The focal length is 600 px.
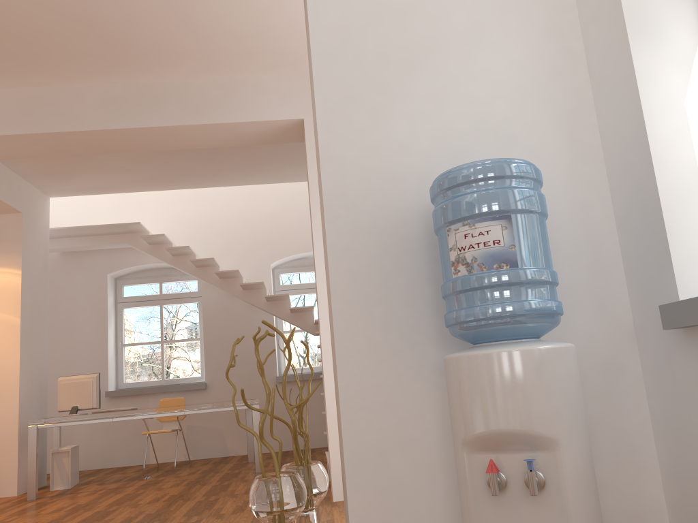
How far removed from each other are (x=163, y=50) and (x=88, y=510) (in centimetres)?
371

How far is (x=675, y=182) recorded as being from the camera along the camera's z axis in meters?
2.05

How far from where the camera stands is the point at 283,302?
26.1 ft

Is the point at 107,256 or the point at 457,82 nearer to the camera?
the point at 457,82

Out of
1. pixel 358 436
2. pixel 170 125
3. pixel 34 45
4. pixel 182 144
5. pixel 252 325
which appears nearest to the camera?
pixel 358 436

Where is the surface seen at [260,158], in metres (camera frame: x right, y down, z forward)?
(-1.00, -1.16, 6.81)

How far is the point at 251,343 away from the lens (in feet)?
27.8

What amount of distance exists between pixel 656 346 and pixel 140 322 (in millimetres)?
9636

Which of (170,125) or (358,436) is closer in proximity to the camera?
(358,436)

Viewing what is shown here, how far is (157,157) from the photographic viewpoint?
6.53 metres

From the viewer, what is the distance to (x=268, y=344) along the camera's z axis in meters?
8.48

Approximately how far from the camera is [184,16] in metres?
4.15

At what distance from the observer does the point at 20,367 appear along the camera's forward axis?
6.39 m

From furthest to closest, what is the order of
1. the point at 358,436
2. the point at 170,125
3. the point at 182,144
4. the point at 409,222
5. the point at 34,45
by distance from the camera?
the point at 182,144, the point at 170,125, the point at 34,45, the point at 409,222, the point at 358,436

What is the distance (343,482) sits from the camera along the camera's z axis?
2.34m

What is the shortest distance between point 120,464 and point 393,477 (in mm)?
7036

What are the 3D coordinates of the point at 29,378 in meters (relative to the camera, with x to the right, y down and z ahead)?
(-3.48, 1.28, 6.59)

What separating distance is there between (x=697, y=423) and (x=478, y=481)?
753 mm

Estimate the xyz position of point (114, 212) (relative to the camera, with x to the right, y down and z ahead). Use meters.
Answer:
(-3.39, -0.70, 8.73)

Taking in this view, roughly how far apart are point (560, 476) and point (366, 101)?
1505mm

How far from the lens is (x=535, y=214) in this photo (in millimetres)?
1897

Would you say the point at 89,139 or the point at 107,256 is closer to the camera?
the point at 89,139

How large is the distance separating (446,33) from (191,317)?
29.2 feet
